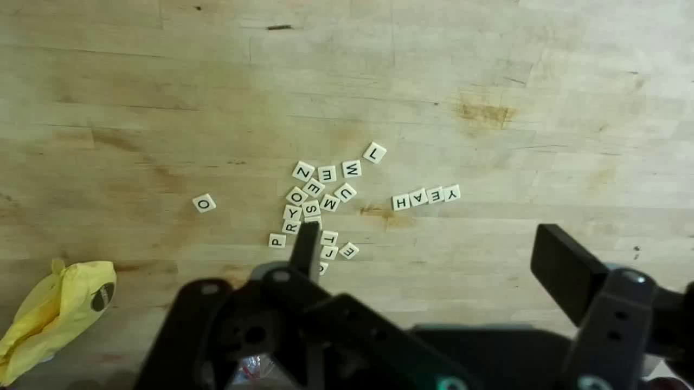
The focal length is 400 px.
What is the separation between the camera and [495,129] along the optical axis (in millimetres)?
421

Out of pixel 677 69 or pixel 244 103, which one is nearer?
pixel 244 103

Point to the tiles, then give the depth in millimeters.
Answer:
[310, 208], 446 millimeters

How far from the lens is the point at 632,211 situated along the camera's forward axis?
0.51 metres

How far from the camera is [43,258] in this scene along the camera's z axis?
0.45m

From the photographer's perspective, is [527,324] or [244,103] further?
[527,324]

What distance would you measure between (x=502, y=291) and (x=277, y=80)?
417mm

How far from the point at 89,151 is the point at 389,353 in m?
0.41

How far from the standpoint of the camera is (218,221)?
447 mm

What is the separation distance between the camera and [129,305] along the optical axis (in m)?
0.50

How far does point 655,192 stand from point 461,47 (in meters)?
0.33

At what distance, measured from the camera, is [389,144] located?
0.42 metres

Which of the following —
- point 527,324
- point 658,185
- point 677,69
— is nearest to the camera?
point 677,69

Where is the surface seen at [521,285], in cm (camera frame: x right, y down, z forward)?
(24.0, 12.5, 55.7)

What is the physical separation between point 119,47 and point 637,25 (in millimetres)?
475

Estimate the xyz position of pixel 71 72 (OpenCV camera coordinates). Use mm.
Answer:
(-243, -109, 348)

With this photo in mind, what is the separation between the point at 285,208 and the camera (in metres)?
0.44

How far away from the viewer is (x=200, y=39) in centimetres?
34.4

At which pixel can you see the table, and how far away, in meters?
(520, 163), 0.448 meters
